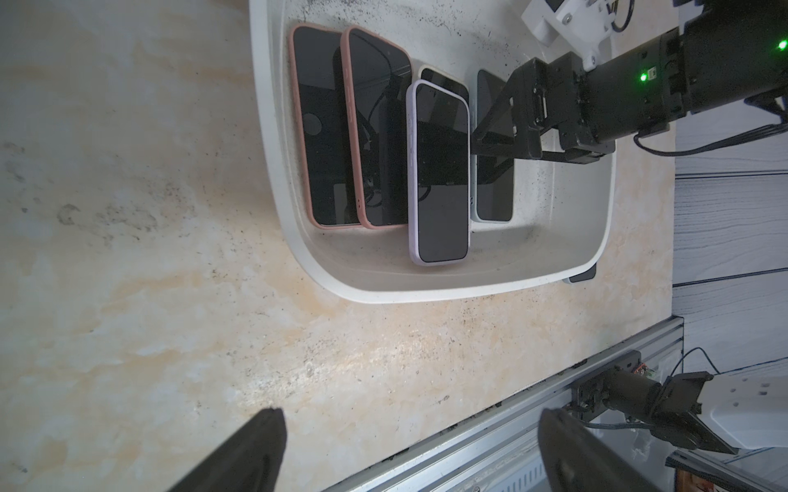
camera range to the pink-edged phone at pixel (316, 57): 205 millimetres
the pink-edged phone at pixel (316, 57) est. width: 39 millimetres
